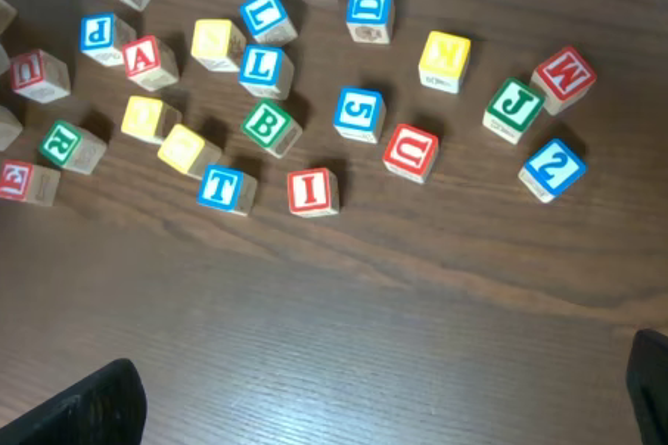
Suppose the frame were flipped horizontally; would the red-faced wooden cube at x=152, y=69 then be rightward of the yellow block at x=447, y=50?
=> Yes
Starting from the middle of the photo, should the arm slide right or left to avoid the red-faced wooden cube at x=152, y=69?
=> Right
